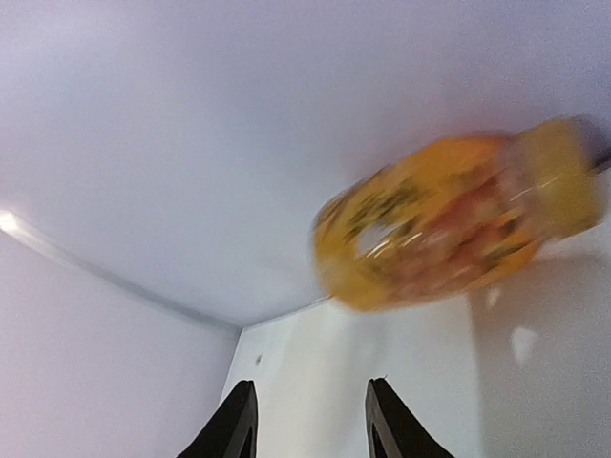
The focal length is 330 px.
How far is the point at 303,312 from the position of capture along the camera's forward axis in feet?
1.138

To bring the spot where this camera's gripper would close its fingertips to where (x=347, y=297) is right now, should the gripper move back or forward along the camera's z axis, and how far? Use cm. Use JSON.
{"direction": "forward", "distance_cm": 4.5}

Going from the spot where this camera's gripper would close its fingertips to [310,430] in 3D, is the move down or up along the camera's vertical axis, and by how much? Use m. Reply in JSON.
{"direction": "down", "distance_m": 0.101}

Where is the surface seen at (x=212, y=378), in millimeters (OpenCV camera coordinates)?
(-208, 332, 645)

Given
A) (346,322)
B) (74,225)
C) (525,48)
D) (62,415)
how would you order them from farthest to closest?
(62,415), (74,225), (346,322), (525,48)

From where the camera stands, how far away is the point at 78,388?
51.1cm

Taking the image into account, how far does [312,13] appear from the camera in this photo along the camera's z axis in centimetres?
9.2

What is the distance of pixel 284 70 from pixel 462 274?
0.099 metres

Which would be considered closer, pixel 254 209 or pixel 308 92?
pixel 308 92

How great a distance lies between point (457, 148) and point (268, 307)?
384 millimetres

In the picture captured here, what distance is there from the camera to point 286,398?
28.3 cm

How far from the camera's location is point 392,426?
2.53 inches

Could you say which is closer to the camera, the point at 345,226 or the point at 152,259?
the point at 345,226

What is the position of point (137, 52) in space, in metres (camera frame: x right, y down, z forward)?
(-0.077, -0.080, 0.120)

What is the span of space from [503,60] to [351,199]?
0.082 m

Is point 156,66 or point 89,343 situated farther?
point 89,343

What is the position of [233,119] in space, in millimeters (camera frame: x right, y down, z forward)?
(-35, -52, 147)

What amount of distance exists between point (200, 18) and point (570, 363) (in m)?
0.180

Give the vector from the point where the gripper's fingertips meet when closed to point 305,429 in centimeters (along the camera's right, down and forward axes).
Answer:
(-0.3, 10.7, 13.0)

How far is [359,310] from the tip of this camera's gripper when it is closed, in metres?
0.056

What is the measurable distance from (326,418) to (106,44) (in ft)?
0.861

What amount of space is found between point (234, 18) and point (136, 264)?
467 mm

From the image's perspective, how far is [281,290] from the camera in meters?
0.357

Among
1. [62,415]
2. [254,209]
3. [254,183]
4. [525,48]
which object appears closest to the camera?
[525,48]

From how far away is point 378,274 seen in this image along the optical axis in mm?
120

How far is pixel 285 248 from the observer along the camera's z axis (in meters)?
0.259

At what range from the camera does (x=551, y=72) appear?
3.15 inches
